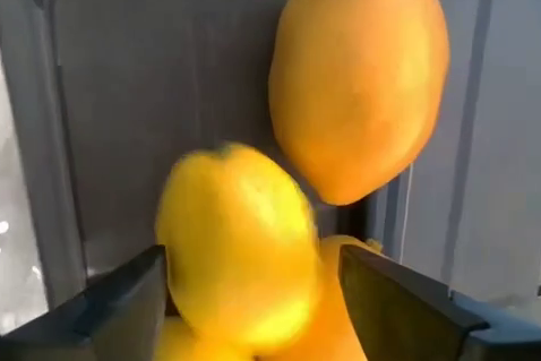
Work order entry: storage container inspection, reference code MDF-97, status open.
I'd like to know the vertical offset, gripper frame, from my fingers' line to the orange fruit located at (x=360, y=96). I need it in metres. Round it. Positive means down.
-0.05

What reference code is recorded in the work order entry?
MDF-97

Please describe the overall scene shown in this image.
Several smooth, rounded yellow and orange fruits, resembling mangoes, rest in a dark grey container. Two dark gripper fingers reach in from the lower corners, on either side of a bright yellow fruit that appears slightly blurred.

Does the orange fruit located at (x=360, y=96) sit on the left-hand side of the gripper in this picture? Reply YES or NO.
NO

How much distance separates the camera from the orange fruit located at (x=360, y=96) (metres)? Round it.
0.10

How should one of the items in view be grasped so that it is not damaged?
It should be held gently around its widest part with light, even pressure to avoid bruising it.

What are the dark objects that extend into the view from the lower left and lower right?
The gripper's fingers

